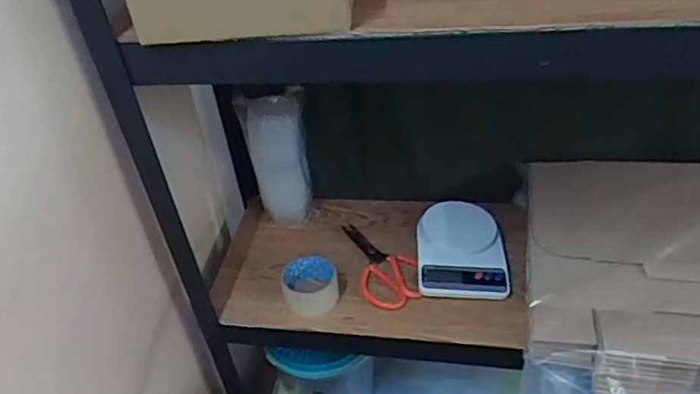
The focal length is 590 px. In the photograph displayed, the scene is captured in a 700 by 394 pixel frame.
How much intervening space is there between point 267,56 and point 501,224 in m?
0.540

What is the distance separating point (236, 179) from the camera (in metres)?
1.045

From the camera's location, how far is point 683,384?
2.156 feet

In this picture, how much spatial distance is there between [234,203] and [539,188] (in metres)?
0.543

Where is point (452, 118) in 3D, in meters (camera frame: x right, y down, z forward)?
(0.112, -0.087, 0.656)

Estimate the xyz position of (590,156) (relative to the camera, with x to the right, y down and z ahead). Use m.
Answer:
(0.356, -0.061, 0.897)

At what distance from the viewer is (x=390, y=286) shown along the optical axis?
0.892 m

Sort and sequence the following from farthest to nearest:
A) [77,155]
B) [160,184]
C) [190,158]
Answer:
1. [190,158]
2. [160,184]
3. [77,155]

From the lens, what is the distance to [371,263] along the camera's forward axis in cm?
92.9

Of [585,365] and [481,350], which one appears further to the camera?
[481,350]

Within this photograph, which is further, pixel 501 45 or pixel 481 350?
pixel 481 350

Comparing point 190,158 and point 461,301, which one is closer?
point 461,301

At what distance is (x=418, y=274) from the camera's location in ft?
2.954

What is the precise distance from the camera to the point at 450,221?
93.2 cm

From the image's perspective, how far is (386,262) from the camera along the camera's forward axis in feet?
3.045

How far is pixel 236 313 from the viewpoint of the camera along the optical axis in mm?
881

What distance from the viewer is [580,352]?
2.209 ft

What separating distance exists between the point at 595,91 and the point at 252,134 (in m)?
0.510

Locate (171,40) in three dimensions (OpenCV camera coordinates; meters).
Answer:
(-0.178, -0.155, 0.573)

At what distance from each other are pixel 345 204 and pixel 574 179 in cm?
37.4

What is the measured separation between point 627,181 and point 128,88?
27.17 inches

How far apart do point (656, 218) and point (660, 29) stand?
388 mm

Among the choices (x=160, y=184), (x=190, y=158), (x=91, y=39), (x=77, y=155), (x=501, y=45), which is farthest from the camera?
(x=190, y=158)
